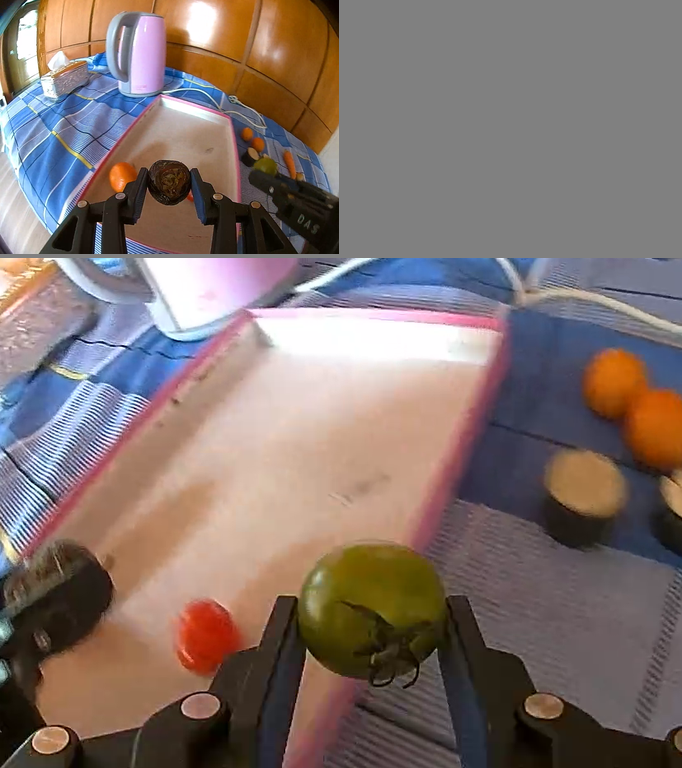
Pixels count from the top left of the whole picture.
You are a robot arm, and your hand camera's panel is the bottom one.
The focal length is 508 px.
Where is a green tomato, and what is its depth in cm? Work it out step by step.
Position in the image: (372, 610)
Opposite edges: (298, 614), (446, 614)
Size in the image = 446 - 298 = 148 px
Actual size ~ 3.2 cm
Depth = focal length * actual size / size in the image = 508 * 3.2 / 148 = 11.0 cm
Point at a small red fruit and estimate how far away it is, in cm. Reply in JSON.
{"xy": [207, 633], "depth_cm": 17.9}
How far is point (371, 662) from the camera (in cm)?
9.9
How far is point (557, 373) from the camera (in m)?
0.273
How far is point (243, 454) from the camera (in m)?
0.277
